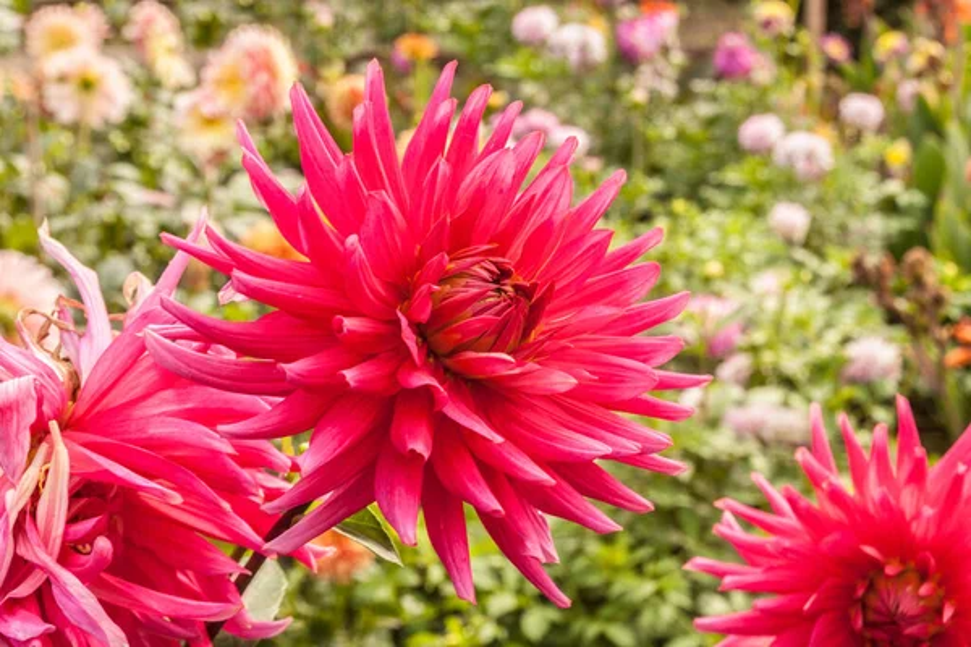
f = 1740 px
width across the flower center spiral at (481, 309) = 0.034 meters.
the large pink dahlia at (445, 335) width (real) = 0.153 meters.
